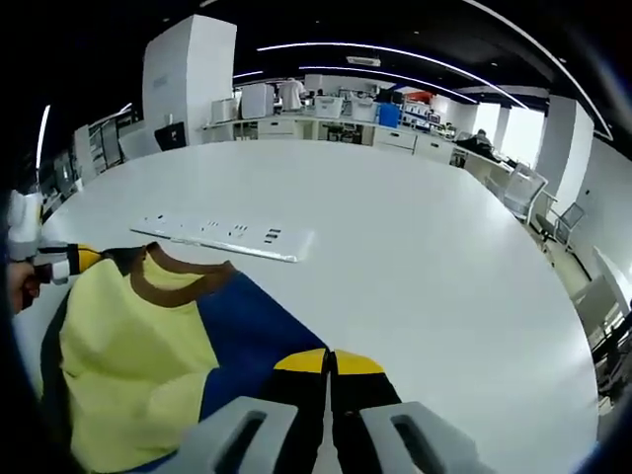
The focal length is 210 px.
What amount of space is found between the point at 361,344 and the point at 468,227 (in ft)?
0.87

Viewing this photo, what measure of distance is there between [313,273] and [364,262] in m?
0.05

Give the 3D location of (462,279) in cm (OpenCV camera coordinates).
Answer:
(14.3, 2.9, 18.4)

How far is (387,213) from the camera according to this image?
0.27 metres

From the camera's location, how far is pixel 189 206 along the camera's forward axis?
26.4cm

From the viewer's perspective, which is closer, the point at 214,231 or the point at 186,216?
the point at 214,231

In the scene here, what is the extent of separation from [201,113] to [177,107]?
0.35m

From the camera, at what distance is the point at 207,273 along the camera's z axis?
6.58 inches

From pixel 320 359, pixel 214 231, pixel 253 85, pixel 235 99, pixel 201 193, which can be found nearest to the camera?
pixel 320 359

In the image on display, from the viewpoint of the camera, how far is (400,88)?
163.77 inches

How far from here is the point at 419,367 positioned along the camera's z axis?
11.7 cm

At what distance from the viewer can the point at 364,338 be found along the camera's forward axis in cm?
13.6

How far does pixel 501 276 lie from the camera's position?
191 mm

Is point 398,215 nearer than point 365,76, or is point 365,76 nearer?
point 398,215

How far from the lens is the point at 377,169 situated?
43.4 centimetres

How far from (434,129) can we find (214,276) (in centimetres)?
527.9

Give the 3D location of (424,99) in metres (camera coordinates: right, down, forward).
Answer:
(2.691, -4.231, 4.098)
